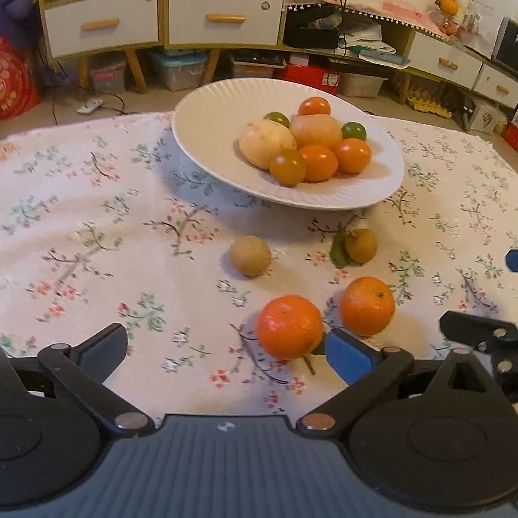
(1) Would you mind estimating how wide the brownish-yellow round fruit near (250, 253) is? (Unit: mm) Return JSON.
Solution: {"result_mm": 28}
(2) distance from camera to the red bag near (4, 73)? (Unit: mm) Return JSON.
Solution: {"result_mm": 787}
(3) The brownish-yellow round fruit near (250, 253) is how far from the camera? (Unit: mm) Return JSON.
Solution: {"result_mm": 205}
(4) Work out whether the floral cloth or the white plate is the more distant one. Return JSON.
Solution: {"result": "white plate"}
